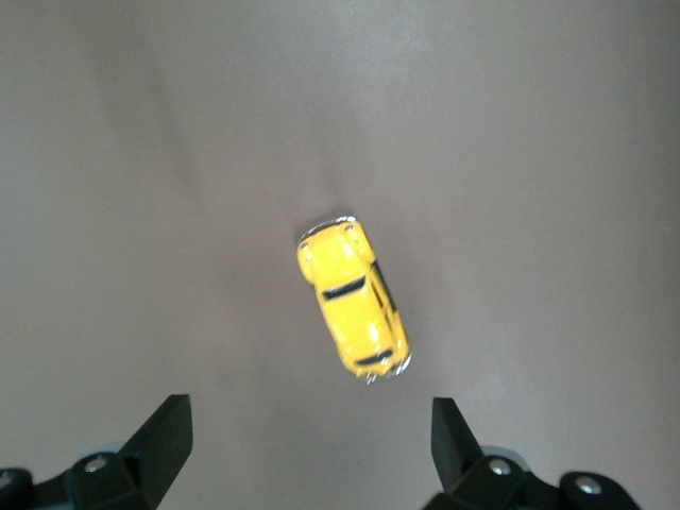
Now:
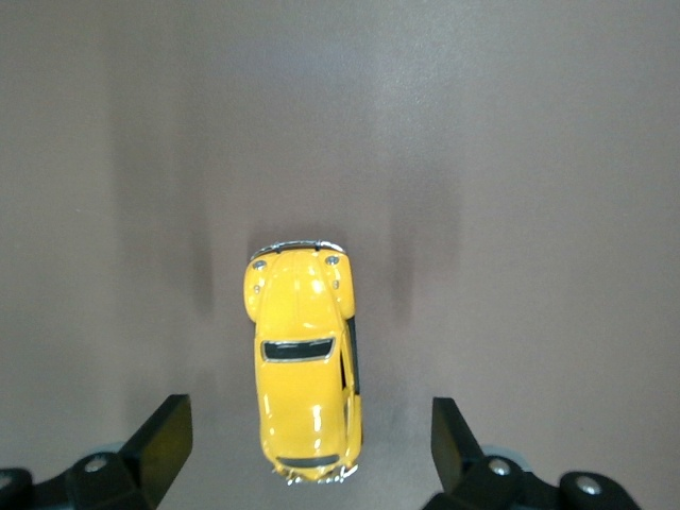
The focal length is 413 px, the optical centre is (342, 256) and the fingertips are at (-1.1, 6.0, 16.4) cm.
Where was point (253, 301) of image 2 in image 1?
[307, 270]
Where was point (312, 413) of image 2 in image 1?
[368, 328]
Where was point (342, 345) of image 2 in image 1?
[371, 279]
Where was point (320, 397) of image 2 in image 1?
[368, 315]
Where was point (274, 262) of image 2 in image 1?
[313, 241]
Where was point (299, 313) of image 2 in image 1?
[338, 267]
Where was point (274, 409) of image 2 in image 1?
[343, 332]
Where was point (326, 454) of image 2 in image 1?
[384, 349]
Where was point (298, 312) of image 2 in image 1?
[338, 267]
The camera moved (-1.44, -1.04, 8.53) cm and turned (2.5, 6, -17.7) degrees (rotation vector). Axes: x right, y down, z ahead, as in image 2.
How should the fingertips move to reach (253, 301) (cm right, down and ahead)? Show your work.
Match in image 1: (307, 270)
Lens distortion: small
Corrected for the turn = (307, 270) rotated by (-2.5, -6, 17.7) degrees = (258, 270)
Parallax in y = 270 - 301 = -31 px
Pixels from centre = 270 - 256 = 14 px
Depth = (focal length * move down - pixels from centre * move ahead) / parallax = (413 * (-1.04) - 14 * 8.53) / (-31) = (-429.52 - 119.42) / (-31) = -548.94 / (-31) = 17.7 cm
Right of the camera = (x - centre x) * depth / focal length = (253 - 342) * 17.7 / 413 = -3.8 cm
Down from the camera = (y - centre y) * depth / focal length = (301 - 256) * 17.7 / 413 = 1.9 cm
From the fingertips = (right, down, depth) - fingertips = (-3.8, 1.9, 17.7) - (-1.1, 6.0, 16.4) = (-2.7, -4.1, 1.3) cm
Would closing now pinch that exact spot? no
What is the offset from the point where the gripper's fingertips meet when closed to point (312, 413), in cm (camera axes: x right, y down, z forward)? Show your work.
Match in image 1: (368, 328)
Lens distortion: small
Corrected for the turn = (368, 328) rotated by (-2.5, -6, 17.7) degrees = (299, 344)
Parallax in y = 344 - 413 = -69 px
Pixels from centre = 344 - 256 = 88 px
Depth = (focal length * move down - pixels from centre * move ahead) / parallax = (413 * (-1.04) - 88 * 8.53) / (-69) = (-429.52 - 750.64) / (-69) = -1180.16 / (-69) = 17.1 cm
Right of the camera = (x - centre x) * depth / focal length = (312 - 342) * 17.1 / 413 = -1.2 cm
Down from the camera = (y - centre y) * depth / focal length = (413 - 256) * 17.1 / 413 = 6.5 cm
From the fingertips = (right, down, depth) - fingertips = (-1.2, 6.5, 17.1) - (-1.1, 6.0, 16.4) = (-0.1, 0.5, 0.7) cm
Would closing now pinch that exact spot? maybe
